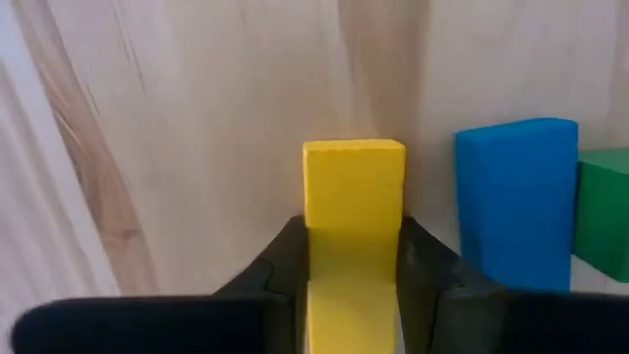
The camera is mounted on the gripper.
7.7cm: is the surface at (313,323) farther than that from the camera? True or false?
True.

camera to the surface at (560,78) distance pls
9.2cm.

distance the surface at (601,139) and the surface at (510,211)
4.0cm.

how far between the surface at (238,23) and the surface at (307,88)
2.6cm.

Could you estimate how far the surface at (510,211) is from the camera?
9.0cm.

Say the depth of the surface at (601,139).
9.7cm.

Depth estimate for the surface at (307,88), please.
9.2cm.

